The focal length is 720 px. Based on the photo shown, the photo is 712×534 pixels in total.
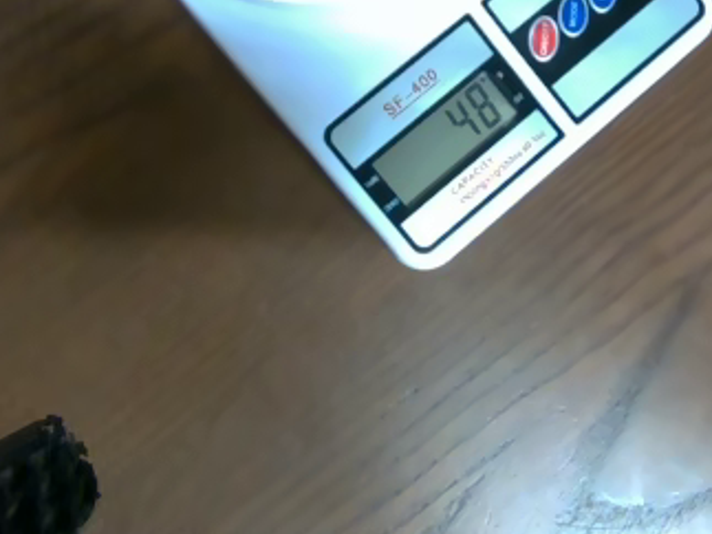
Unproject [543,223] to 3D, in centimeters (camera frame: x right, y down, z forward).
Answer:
(7.0, -1.6, 26.3)

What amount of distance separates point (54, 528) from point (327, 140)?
167 mm

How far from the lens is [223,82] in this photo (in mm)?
267

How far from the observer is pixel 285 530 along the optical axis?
10.33 inches

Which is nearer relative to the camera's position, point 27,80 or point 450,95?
point 450,95

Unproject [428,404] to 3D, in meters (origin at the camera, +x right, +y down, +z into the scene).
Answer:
(0.027, 0.049, 0.262)

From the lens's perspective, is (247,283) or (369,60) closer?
(369,60)

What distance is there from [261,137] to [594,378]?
152 mm

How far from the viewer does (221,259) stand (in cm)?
26.5

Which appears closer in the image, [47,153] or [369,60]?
[369,60]

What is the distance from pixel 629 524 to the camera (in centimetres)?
26.0

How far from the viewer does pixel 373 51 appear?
0.244 meters

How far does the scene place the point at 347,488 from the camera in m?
0.262

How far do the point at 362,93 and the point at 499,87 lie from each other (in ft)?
0.159

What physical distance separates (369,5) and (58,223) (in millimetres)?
136

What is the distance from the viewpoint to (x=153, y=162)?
267mm

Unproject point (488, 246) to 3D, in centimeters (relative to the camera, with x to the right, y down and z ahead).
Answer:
(5.0, -0.8, 26.4)

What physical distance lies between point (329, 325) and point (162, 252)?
2.59 inches

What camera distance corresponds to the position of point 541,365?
10.31 inches

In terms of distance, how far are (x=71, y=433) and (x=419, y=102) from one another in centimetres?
16.8

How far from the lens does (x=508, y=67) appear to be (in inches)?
9.71
